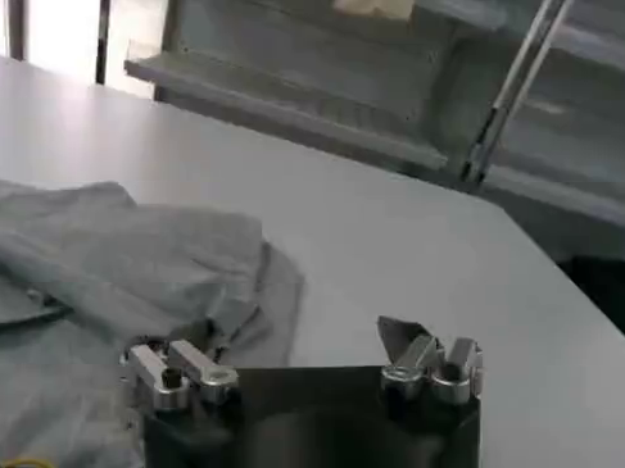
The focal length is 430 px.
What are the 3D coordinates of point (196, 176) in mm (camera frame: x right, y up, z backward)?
(-117, 58, -422)

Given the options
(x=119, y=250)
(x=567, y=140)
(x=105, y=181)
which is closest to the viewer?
(x=119, y=250)

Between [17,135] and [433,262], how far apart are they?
0.412m

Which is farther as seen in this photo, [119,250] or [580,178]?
[580,178]

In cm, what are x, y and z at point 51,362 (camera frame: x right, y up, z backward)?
(-12.0, -5.9, -18.7)

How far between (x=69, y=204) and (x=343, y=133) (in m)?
0.935

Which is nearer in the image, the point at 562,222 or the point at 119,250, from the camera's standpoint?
the point at 119,250

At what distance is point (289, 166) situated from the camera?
538mm

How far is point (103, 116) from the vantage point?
0.499m

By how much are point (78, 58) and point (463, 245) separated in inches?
70.72

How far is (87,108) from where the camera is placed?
19.91 inches

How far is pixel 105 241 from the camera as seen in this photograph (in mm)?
274

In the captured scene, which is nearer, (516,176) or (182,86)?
(182,86)

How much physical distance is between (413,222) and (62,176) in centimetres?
35.8

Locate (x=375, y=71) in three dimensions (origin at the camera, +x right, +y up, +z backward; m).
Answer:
(0.209, 0.547, -1.450)

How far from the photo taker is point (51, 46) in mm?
1668

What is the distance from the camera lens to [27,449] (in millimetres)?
149

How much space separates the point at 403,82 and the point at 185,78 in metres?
0.737

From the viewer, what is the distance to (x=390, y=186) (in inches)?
23.18

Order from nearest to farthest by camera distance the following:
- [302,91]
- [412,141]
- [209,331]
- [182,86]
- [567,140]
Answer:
[209,331] < [182,86] < [412,141] < [302,91] < [567,140]

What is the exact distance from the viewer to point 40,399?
0.546ft

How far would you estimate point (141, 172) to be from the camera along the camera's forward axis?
0.393 meters

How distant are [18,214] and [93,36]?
1701 mm
